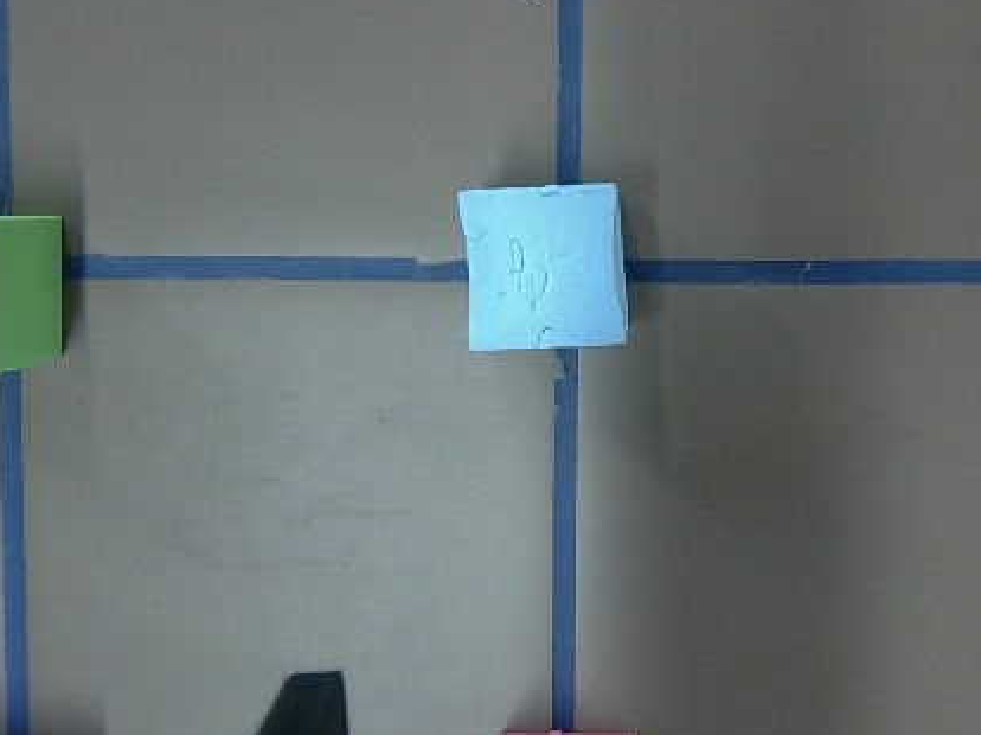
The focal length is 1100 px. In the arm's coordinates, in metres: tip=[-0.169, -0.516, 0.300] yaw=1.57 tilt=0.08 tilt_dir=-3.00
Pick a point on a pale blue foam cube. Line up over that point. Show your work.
Pale blue foam cube: pixel (543, 245)
Spot straight below the gripper: (634, 409)
Gap right in the image ≈ -0.033 m
Gap up in the image ≈ 0.069 m
Image right, in the arm's axes = (cos(yaw), sin(yaw)) = (cos(1.57), sin(1.57)) = (0.001, 1.000)
Image up, in the arm's axes = (-sin(yaw), cos(yaw)) = (-1.000, 0.001)
Move = gap right × image right + gap up × image up = -0.033 × (0.001, 1.000) + 0.069 × (-1.000, 0.001) = (-0.069, -0.033) m
Goal = tip + move = (-0.169, -0.516) + (-0.069, -0.033) = (-0.238, -0.549) m
Length of the move = √((-0.069)² + (-0.033)²) = 0.076 m
Lined up to begin with (within 0.02 m)? 0.076 ≥ 0.02, so no
